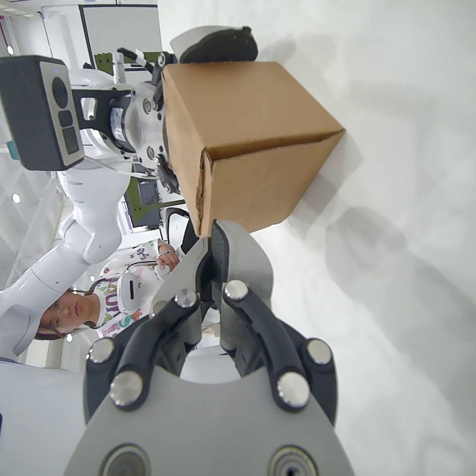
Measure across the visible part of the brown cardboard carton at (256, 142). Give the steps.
True size ≈ 11.4 cm
Endpoints: (248, 62), (265, 227)
Apparent size = √((265 - 248)² + (227 - 62)²) = 166 px
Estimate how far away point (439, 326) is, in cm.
9.2
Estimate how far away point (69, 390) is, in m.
0.36
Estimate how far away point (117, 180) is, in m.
0.36
